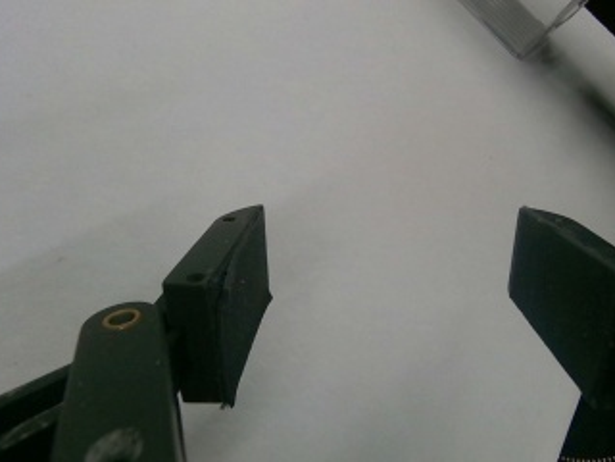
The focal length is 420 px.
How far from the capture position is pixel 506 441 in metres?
0.168

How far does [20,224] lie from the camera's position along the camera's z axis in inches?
5.60

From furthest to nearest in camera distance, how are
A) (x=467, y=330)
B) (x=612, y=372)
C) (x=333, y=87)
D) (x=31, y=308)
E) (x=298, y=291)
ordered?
(x=333, y=87) > (x=467, y=330) > (x=298, y=291) > (x=31, y=308) > (x=612, y=372)

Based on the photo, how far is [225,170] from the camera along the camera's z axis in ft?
0.588

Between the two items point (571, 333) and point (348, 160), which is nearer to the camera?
point (571, 333)

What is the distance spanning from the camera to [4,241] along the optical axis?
13.9cm

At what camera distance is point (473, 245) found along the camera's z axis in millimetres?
213

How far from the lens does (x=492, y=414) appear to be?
172 millimetres

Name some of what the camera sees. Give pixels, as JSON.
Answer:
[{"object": "clear tray", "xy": [525, 16]}]

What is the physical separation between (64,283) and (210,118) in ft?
0.294

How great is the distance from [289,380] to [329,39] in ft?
0.634

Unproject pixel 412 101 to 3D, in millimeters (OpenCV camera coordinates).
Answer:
(64, -79, 249)

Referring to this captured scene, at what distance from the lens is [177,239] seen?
158 mm

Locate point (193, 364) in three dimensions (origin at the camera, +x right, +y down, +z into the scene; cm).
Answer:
(-1.9, 2.3, 7.4)

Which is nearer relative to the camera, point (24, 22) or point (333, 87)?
point (24, 22)

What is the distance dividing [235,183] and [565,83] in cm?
32.6

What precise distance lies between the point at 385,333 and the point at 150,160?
11.6 centimetres

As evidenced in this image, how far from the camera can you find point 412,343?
6.82 inches
